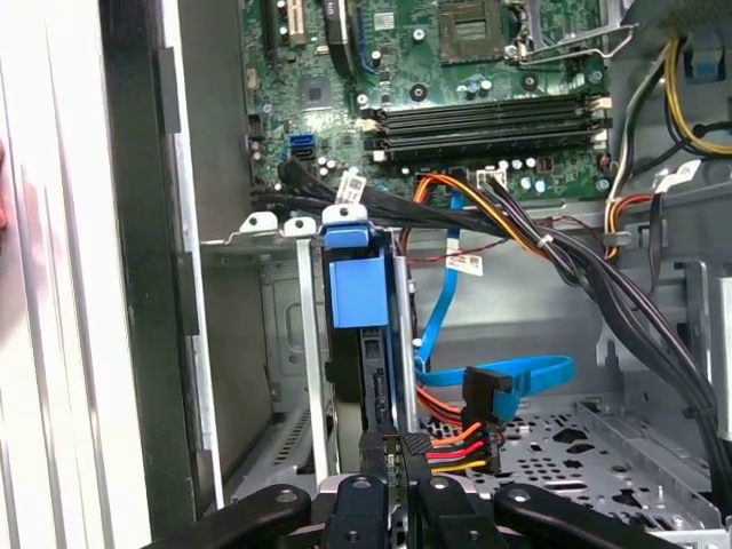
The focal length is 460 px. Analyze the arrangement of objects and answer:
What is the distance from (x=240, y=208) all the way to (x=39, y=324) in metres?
0.216

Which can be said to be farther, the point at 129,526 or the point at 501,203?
the point at 129,526

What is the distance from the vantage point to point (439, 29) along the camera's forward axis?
0.307m

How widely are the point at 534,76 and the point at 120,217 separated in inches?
10.72

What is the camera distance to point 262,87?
316mm

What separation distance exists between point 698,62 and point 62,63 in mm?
461

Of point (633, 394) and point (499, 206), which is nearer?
point (499, 206)

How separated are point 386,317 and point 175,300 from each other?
79 millimetres

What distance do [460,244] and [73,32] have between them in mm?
335

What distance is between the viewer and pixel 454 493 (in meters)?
0.109

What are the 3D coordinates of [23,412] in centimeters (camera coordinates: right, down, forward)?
(-27.3, 10.7, 36.1)

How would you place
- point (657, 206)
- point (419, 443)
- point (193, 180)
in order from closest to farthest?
point (419, 443)
point (193, 180)
point (657, 206)

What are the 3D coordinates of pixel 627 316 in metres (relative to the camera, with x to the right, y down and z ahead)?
(0.123, 0.017, 0.210)

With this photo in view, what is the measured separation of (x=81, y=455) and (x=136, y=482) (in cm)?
5.0

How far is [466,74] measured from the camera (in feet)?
1.008

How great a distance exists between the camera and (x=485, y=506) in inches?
4.10

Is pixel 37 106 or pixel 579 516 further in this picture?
pixel 37 106

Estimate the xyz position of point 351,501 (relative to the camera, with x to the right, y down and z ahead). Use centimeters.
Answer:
(-0.3, 5.0, 10.1)

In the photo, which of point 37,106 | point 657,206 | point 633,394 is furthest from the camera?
point 37,106

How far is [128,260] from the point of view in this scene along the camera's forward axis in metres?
0.165

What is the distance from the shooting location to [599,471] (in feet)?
0.764

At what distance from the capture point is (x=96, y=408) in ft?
1.169

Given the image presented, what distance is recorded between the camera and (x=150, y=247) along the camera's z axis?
0.165 metres
